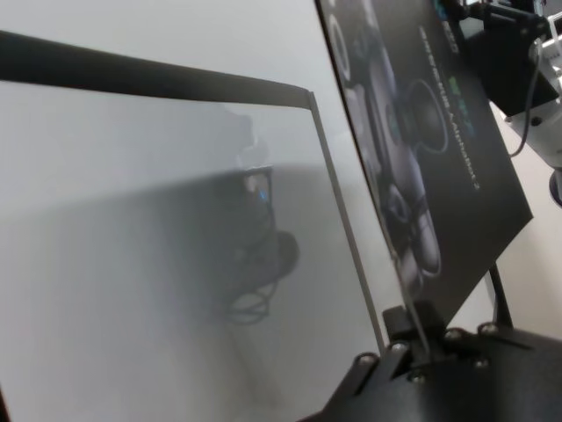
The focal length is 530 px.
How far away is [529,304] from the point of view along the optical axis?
4.763 feet

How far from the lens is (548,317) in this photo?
56.02 inches
